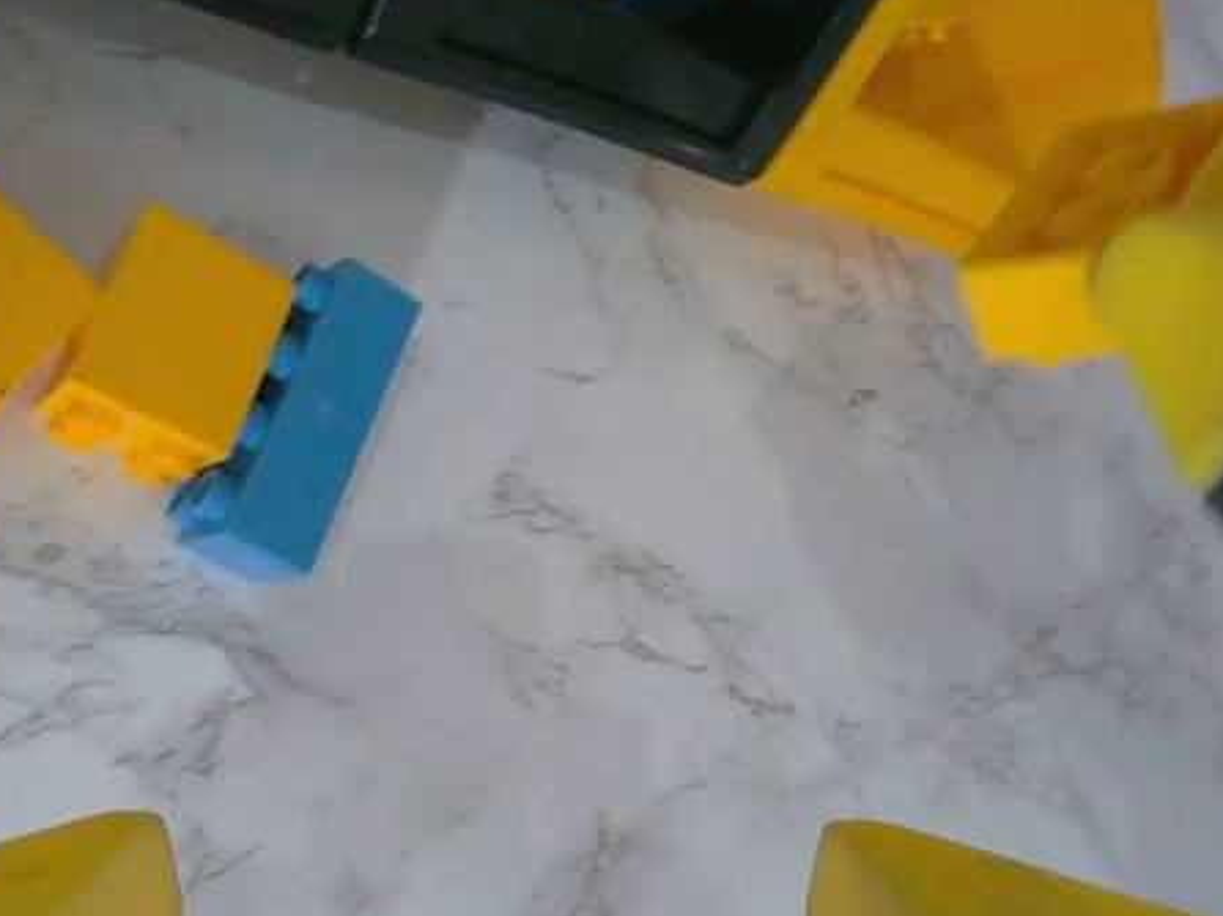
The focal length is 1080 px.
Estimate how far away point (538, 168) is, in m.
0.285
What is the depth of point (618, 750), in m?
0.287
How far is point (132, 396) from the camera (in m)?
0.191
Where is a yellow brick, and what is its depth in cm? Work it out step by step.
Position in the image: (174, 338)
Endpoints: (120, 453), (229, 244)
Apparent size = √((229 - 120)² + (453 - 244)²) = 236 px
Actual size ≈ 4.5 cm
Distance from the camera = focal length · actual size / apparent size = 1080 · 4.5 / 236 = 20.6 cm
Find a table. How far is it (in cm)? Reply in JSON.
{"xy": [708, 654], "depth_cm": 30.7}
